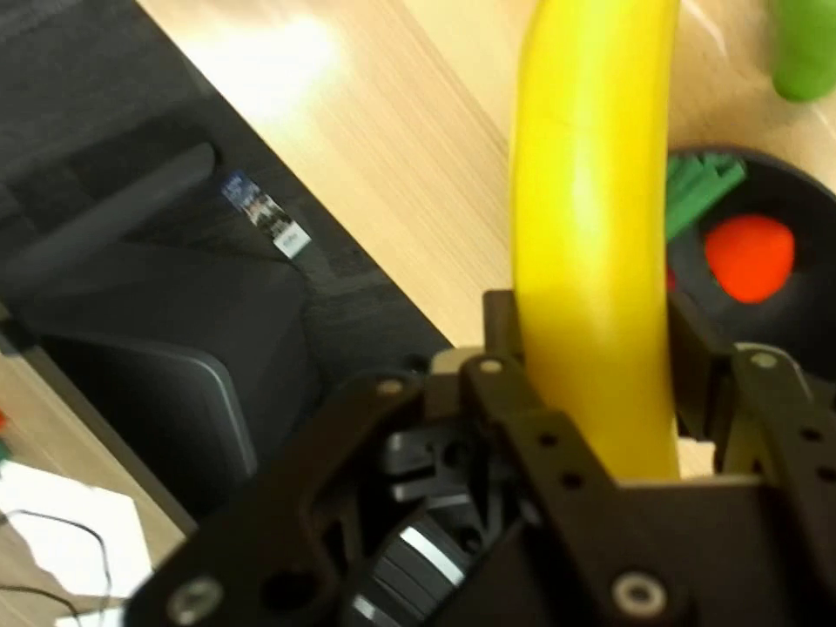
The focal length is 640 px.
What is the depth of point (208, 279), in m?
1.411
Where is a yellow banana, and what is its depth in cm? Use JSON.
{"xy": [594, 175], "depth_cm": 14.0}
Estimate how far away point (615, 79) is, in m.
0.138
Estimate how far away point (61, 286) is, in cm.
135.6
